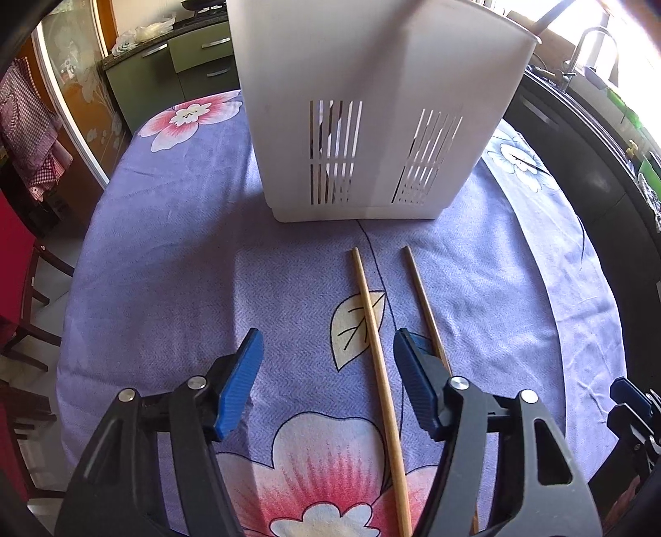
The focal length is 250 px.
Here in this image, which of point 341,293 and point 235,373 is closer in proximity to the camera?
point 235,373

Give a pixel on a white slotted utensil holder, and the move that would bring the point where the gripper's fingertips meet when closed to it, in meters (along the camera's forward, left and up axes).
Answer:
(372, 116), offset (-0.028, -0.021, 0.107)

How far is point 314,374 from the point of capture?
0.135 m

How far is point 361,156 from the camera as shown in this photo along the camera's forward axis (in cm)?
12.6

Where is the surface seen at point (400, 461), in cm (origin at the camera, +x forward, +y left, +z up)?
(10.8, -4.0, -10.6)

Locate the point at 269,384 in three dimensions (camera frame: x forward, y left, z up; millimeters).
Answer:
(130, 33, -64)

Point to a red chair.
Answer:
[17, 264]

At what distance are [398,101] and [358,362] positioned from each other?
0.452 ft

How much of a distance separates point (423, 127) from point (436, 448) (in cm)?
17.9

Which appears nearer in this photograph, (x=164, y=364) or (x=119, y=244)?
(x=164, y=364)

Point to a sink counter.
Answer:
(584, 118)

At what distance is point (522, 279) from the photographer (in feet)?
0.548

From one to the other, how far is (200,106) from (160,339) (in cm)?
32.1

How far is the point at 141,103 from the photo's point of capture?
93.1 cm

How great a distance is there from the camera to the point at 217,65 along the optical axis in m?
0.991

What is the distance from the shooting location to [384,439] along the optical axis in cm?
11.9

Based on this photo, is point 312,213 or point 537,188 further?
point 537,188

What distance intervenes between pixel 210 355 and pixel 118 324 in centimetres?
8.6

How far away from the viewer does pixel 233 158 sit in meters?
0.214

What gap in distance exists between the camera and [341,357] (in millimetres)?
140
